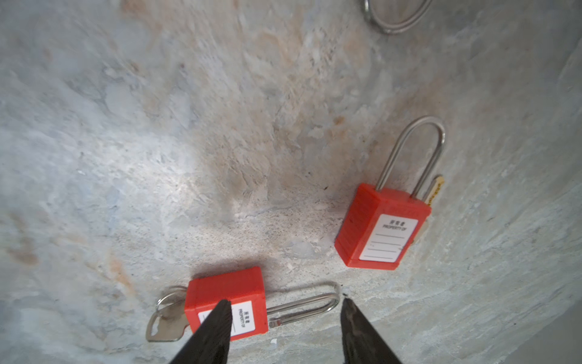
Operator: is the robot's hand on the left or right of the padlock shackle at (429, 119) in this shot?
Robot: left
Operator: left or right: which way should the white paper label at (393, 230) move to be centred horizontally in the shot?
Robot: left
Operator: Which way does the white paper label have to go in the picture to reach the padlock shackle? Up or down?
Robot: up
